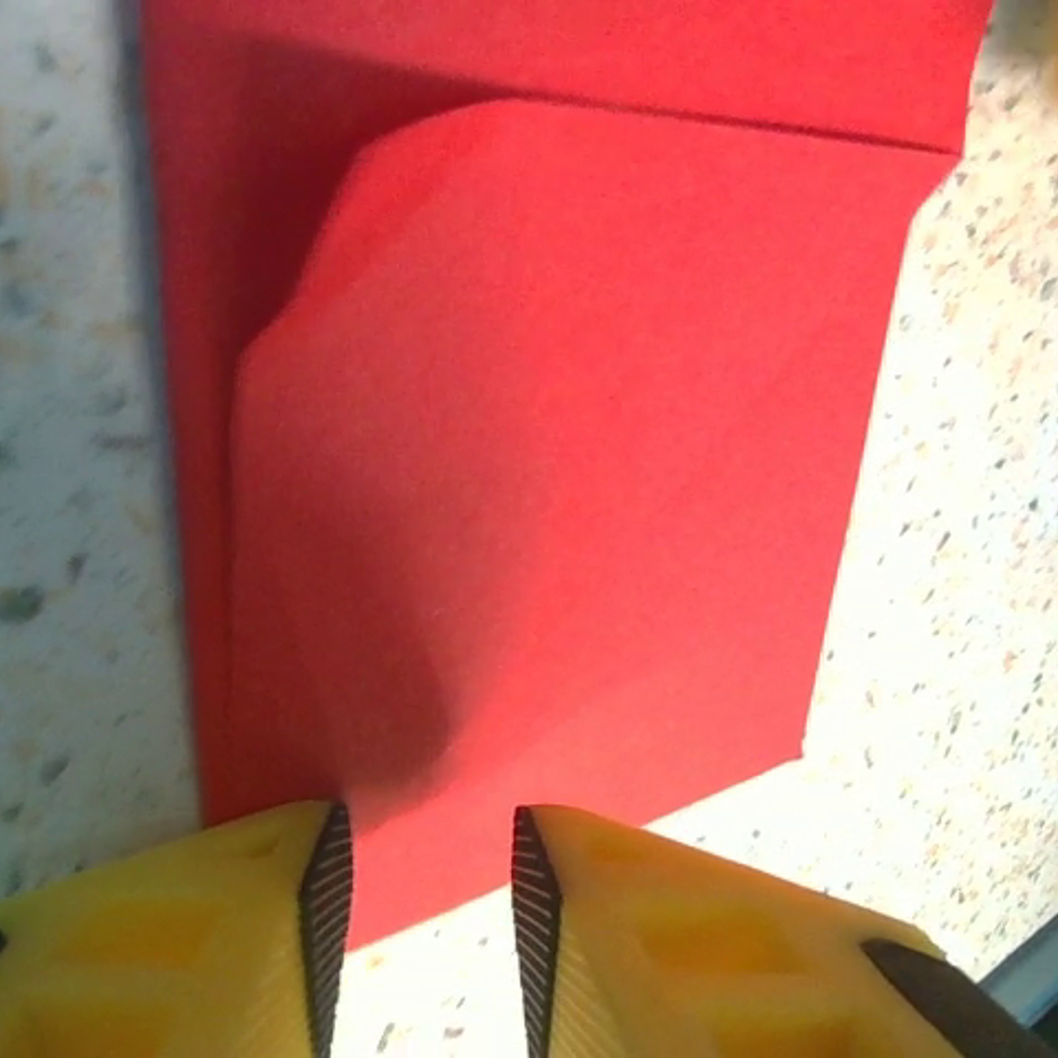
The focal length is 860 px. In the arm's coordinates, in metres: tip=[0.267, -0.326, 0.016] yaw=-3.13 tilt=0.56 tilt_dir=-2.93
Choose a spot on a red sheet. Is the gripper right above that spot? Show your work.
Red sheet: pixel (514, 545)
Spot straight below the gripper: (408, 817)
Gap right in the picture: about 0.013 m
Gap up in the picture: about 0.031 m
Picture right, in the arm's axes = (cos(yaw), sin(yaw)) = (cos(-3.13), sin(-3.13)) = (-1.000, -0.012)
Picture up, in the arm's axes = (-sin(yaw), cos(yaw)) = (0.012, -1.000)
Move = gap right * picture right + gap up * picture up = 0.013 * (-1.000, -0.012) + 0.031 * (0.012, -1.000) = (-0.013, -0.031) m
New position = tip + move = (0.267, -0.326) + (-0.013, -0.031) = (0.254, -0.357) m
Length of the move = sqrt((-0.013)^2 + (-0.031)^2) = 0.034 m
Lined up (within 0.02 m)? 0.034 >= 0.02, so no
